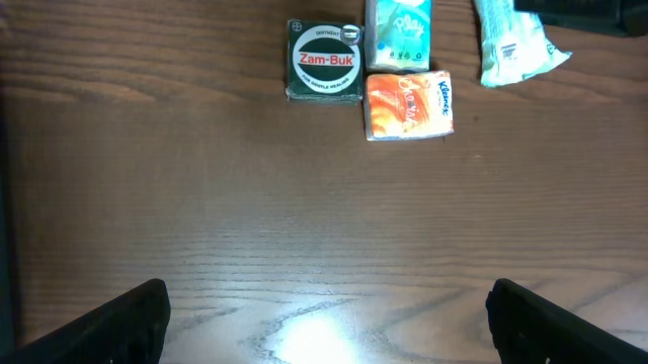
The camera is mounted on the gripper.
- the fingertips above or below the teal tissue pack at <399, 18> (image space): below
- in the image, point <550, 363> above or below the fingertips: below
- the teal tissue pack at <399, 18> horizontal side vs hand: right
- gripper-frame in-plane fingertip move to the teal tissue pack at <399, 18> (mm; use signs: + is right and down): (60, -75)
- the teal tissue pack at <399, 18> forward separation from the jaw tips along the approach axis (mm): 229
